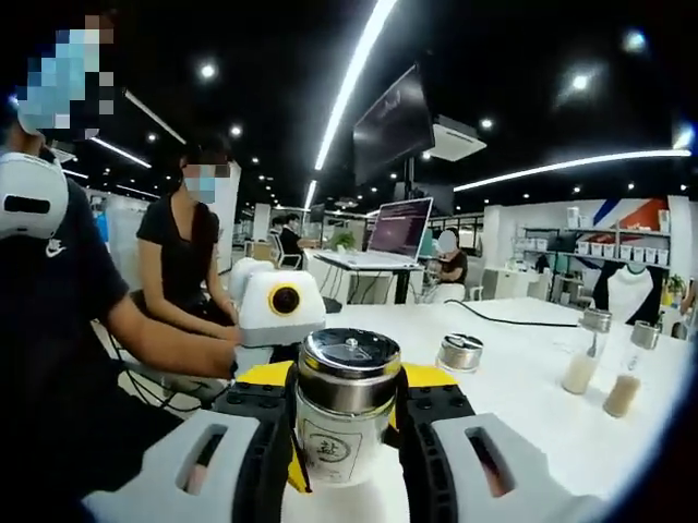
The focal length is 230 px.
Is it the seated person at [191, 263] or the round tin at [459, 352] that's farther from the camera?
=> The seated person.
For the log: distance between the laptop at [399, 229] and the round tin at [459, 352]?
=> About 71.2cm.
What's the distance to point [406, 289] from the camera position?
=> About 92.5cm.
Now find how far the bottle at [332, 437] is from the seated person at [191, 263].
=> About 76.6cm.
Depth check: is point [260, 182] in front of point [245, 378] from the camera's point of view? (yes/no)
=> No.
what is distance of the bottle at [332, 437] to the camera
=> About 7.9cm.
How far apart are point [406, 289] and point [245, 378] in real space, point to point?
=> About 89.5cm.
